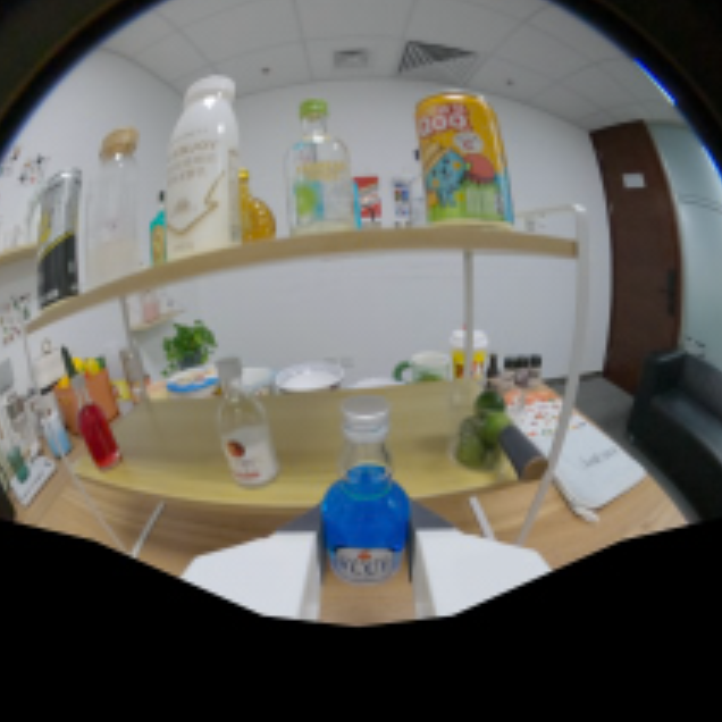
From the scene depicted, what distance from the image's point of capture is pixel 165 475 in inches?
8.31

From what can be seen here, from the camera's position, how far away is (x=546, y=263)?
1932mm

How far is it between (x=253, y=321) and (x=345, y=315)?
2.145 feet

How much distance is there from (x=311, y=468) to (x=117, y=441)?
0.254 m

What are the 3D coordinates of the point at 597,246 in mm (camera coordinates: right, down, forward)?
(2162, -1036, 1886)

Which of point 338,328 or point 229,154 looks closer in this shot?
point 229,154

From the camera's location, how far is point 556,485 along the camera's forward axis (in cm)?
34.2

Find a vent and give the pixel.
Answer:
(434,52)

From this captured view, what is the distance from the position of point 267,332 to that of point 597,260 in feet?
9.558

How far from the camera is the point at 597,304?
6.777ft

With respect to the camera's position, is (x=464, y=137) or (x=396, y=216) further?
(x=396, y=216)

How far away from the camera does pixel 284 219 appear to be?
1.784 m

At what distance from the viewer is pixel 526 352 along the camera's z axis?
7.097 ft

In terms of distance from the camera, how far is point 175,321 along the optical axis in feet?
5.134

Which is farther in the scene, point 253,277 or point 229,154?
point 253,277

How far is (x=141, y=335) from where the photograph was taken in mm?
1225

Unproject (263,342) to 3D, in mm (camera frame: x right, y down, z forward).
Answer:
(-693, -133, 2051)

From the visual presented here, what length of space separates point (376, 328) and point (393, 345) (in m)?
0.174

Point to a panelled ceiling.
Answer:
(301, 35)
